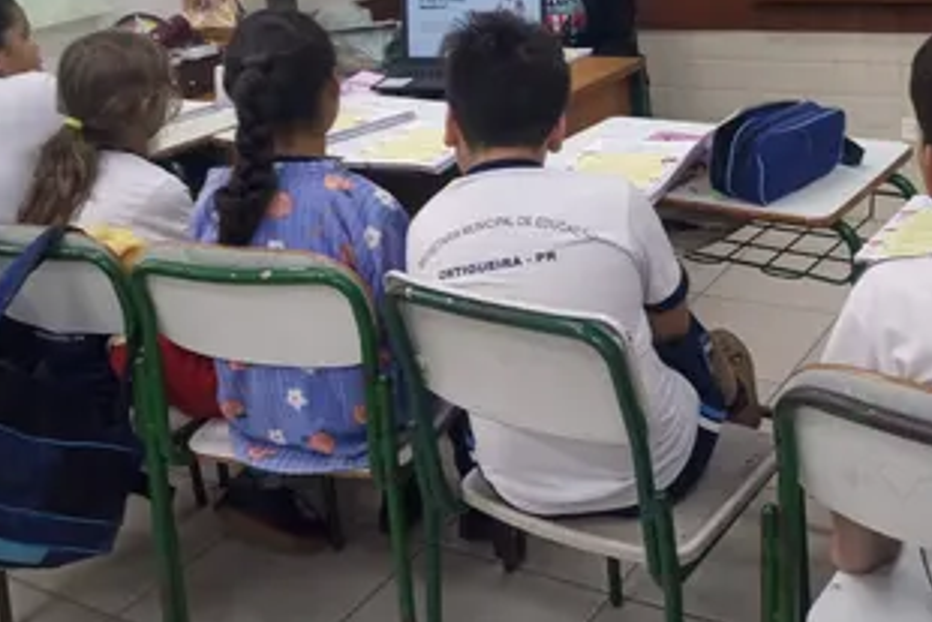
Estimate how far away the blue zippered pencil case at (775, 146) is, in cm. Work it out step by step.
Endpoints: (708, 179), (845, 113)
True span ~ 25.0 cm
Apparent span = sqrt((845 - 708)**2 + (179 - 113)**2) = 152 px
Focal length ~ 1260 px
Distance from the camera = focal length * true span / apparent span = 1260 * 25.0 / 152 = 207.2 cm
